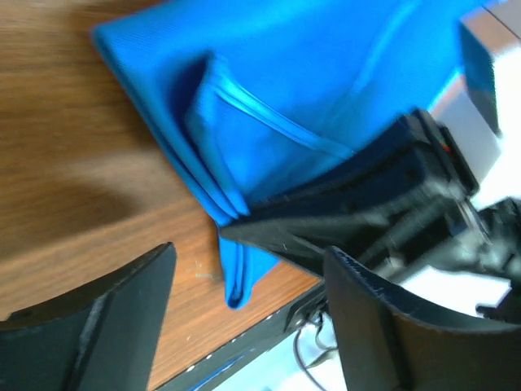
- Depth of the blue cloth at <256, 94> from the viewer?
- Roughly 158 mm from the viewpoint.
- How far should the hand move laterally to line up with the blue cloth at <256, 94>?
- Something like 4 mm to the right.
